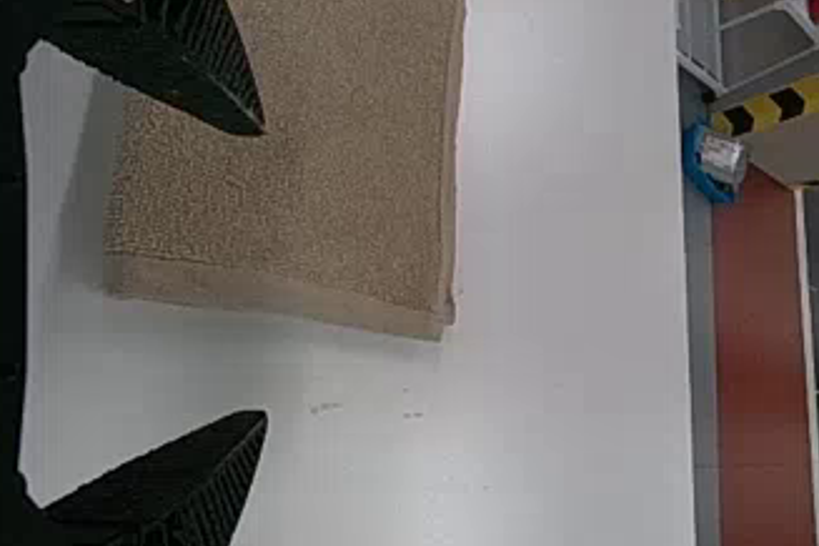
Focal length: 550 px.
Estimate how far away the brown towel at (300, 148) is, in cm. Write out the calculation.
Real size: about 16.4 cm
Edges: (122, 142), (455, 155)
Apparent size = sqrt((455 - 122)^2 + (155 - 142)^2) = 333 px
Depth = focal length * real size / apparent size = 550 * 16.4 / 333 = 27.1 cm
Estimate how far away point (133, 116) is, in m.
0.217
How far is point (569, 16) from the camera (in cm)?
42.1
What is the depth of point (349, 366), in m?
0.267
